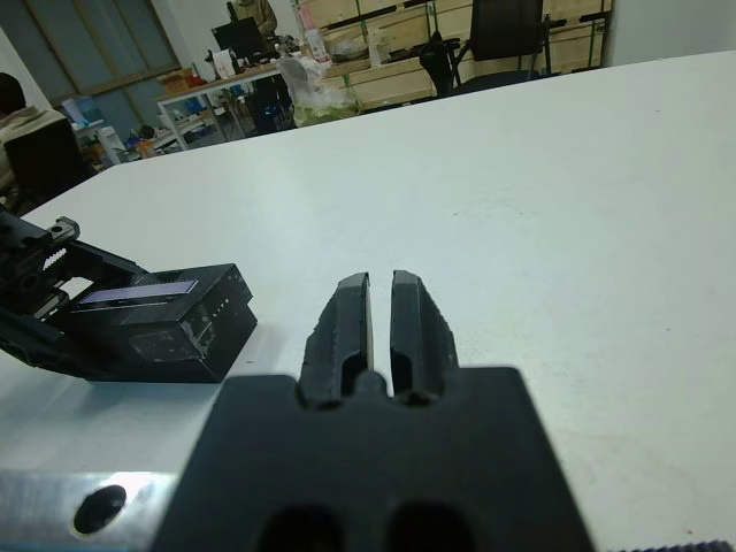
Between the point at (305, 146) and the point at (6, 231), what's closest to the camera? the point at (6, 231)
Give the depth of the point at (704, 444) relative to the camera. 4.5 inches
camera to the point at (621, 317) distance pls 6.4 inches
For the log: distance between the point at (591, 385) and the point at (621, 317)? 1.8 inches
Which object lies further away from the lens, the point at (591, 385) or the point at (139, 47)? the point at (139, 47)
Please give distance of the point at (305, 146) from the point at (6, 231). 16.7 inches
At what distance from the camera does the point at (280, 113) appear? 141.9 inches
